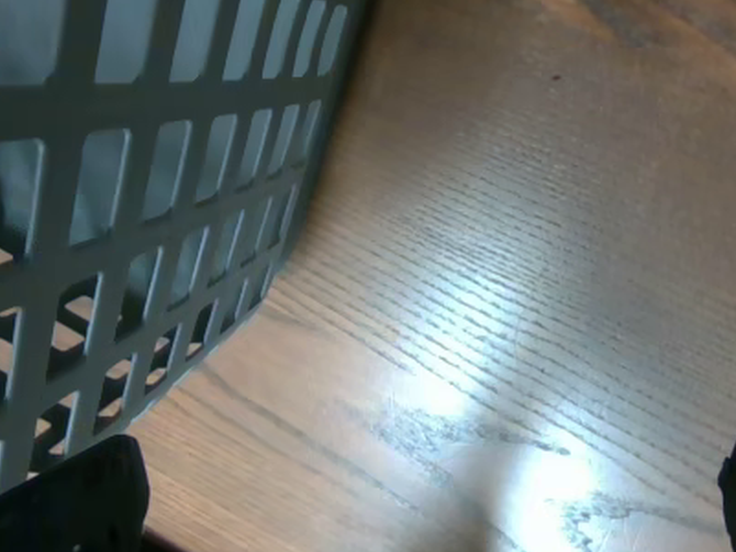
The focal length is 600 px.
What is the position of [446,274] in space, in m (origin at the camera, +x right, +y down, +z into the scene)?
(0.039, -0.001, 0.286)

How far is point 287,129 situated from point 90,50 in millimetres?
109

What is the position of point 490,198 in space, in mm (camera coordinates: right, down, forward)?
(57, -35, 268)

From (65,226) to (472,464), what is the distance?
24.3cm

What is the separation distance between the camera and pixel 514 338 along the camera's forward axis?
0.926 feet

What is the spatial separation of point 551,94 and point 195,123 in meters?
0.156

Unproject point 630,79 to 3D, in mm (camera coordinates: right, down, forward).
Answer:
(107, -80, 232)

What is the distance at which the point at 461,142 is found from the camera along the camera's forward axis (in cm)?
26.6

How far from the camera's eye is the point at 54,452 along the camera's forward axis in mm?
168

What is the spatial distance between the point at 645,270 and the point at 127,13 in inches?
10.31

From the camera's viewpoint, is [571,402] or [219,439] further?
[219,439]

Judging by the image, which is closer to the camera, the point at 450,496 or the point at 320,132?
the point at 320,132

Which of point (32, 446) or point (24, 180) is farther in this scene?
point (24, 180)

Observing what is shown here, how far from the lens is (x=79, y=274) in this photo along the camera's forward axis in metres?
0.138

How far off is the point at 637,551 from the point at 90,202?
32.8 centimetres

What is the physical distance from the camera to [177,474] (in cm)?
39.3

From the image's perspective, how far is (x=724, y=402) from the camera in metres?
0.253

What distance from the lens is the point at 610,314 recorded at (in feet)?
0.857

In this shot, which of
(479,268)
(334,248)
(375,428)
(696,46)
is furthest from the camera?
(375,428)

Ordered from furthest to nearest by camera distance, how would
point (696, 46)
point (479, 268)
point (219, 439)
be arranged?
point (219, 439)
point (479, 268)
point (696, 46)

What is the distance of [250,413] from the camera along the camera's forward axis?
35.7cm

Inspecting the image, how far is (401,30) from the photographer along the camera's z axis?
0.262 m

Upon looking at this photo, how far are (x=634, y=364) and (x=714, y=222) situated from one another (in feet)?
0.238
